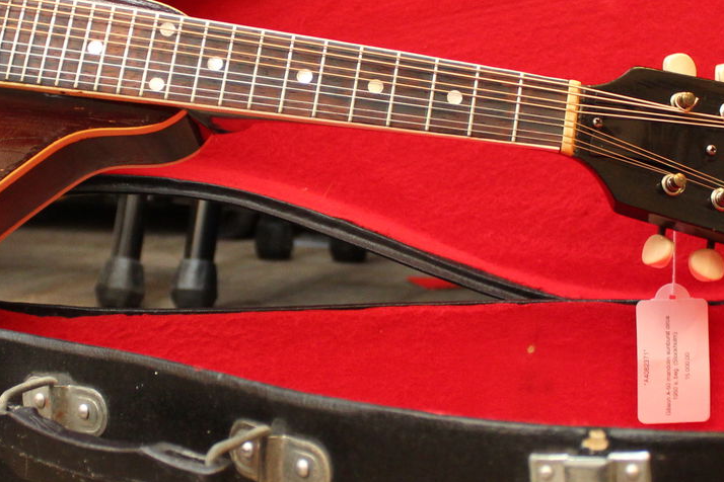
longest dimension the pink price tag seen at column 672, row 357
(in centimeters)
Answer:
Approximately 7 centimeters.
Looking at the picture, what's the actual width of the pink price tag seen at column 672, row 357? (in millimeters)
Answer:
Something like 33 millimeters.
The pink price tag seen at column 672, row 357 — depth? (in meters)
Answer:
Close to 0.74 meters.
